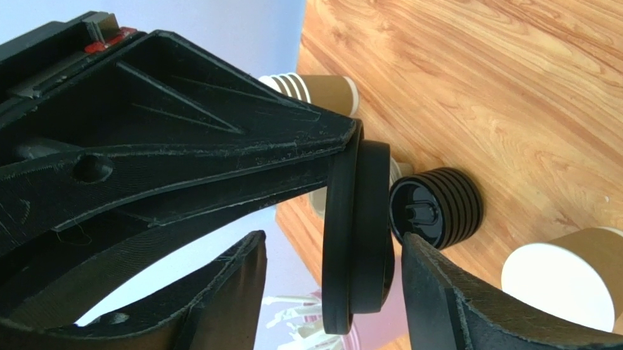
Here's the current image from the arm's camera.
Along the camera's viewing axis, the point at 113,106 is 14.0 cm out.
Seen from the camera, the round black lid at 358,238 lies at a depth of 13.3 cm.
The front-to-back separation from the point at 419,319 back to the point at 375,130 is 47.7 cm.
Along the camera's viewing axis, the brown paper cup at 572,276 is 28.5 cm out.
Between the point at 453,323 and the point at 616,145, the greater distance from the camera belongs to the point at 616,145.
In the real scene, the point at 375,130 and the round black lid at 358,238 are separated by 47.4 cm, point to point.
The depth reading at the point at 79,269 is 12.5 cm.
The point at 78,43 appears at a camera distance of 14.5 cm.
